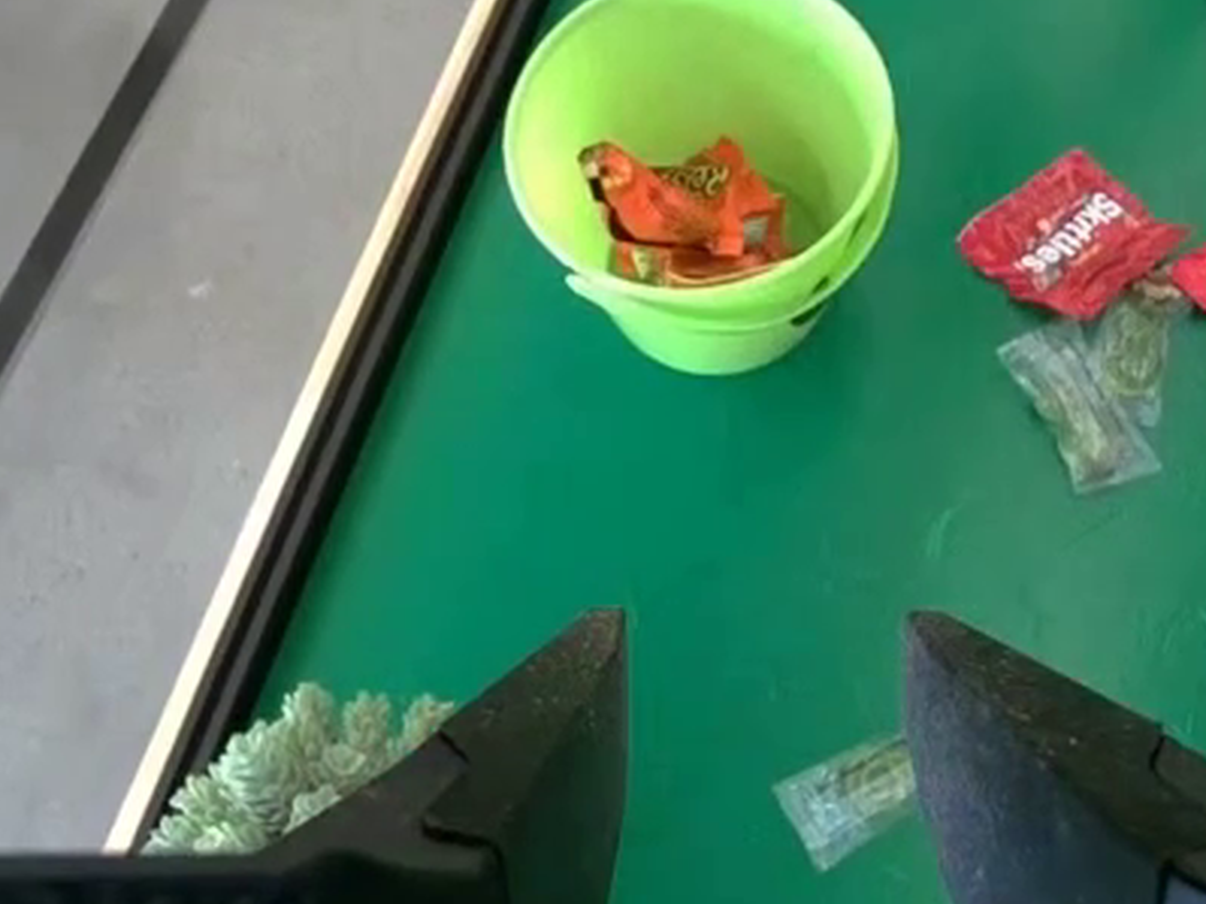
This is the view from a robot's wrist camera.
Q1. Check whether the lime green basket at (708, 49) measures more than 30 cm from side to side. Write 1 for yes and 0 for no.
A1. 0

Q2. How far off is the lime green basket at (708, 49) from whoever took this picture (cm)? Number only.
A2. 41.8

